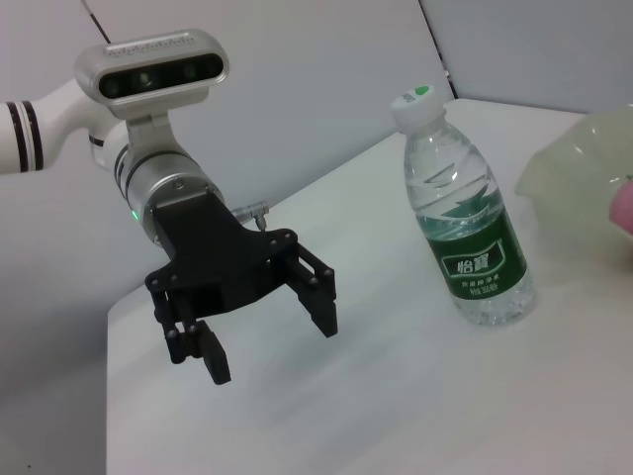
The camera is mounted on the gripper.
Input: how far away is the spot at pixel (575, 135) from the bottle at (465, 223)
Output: Approx. 19.2 cm.
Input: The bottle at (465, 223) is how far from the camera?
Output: Approx. 40.0 cm.
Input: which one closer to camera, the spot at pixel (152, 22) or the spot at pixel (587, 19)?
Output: The spot at pixel (587, 19).
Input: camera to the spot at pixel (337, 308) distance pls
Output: Approx. 55.9 cm.
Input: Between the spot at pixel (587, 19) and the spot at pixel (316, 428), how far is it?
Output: Approx. 46.3 cm.
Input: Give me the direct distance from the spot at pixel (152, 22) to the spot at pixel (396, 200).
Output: Approx. 39.0 cm.
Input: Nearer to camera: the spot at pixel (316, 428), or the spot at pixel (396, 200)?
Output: The spot at pixel (316, 428).
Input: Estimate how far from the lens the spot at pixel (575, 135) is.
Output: Approx. 52.3 cm.
